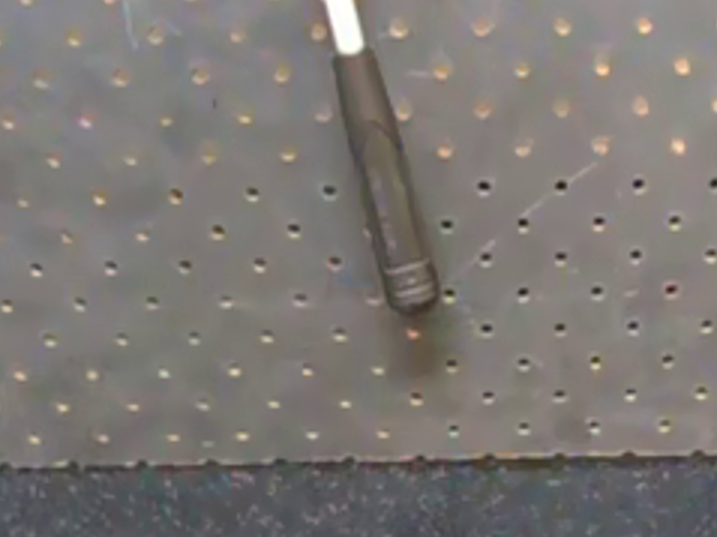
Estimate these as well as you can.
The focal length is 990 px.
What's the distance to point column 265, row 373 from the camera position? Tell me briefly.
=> In camera coordinates, point column 265, row 373 has a depth of 36.2 cm.
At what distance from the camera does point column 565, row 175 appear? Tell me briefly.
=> Point column 565, row 175 lies at roughly 32.5 cm from the camera.
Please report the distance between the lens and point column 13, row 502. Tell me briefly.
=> Seen from the camera, point column 13, row 502 lies at a depth of 36.8 cm.
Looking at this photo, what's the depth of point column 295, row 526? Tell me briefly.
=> The z-distance from the camera to point column 295, row 526 is 34.2 cm.
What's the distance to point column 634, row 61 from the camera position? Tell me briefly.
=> Point column 634, row 61 is at a depth of 31.0 cm.
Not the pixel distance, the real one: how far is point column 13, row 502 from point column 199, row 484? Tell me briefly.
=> Measured point to point, point column 13, row 502 and point column 199, row 484 are 6.6 cm apart.
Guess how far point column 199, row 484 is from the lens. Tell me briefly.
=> The camera sees point column 199, row 484 at a depth of 36.7 cm.
